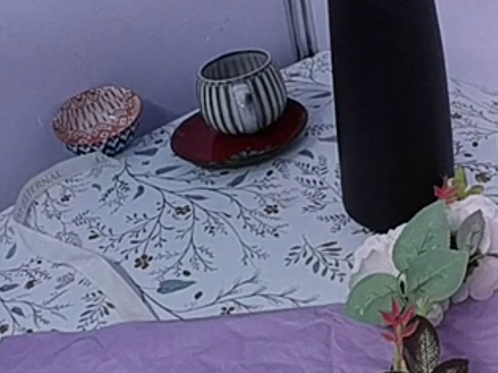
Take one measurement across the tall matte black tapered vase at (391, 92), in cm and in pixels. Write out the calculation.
Actual size ≈ 8.6 cm
Endpoints: (333, 98), (447, 88)
Size in the image = √((447 − 333)² + (98 − 88)²) = 114 px
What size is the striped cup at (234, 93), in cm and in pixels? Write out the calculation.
Actual size ≈ 9.7 cm
Endpoints: (198, 99), (286, 86)
Size in the image = √((286 − 198)² + (99 − 86)²) = 89 px
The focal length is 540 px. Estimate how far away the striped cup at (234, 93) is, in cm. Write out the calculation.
Distance from the camera = focal length × actual size ÷ size in the image = 540 × 9.7 ÷ 89 = 58.9 cm
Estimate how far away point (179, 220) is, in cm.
51.0
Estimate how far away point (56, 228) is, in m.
0.535
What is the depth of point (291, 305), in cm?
39.8
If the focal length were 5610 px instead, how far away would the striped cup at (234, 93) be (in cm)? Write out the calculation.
Distance from the camera = focal length × actual size ÷ size in the image = 5610 × 9.7 ÷ 89 = 611.4 cm
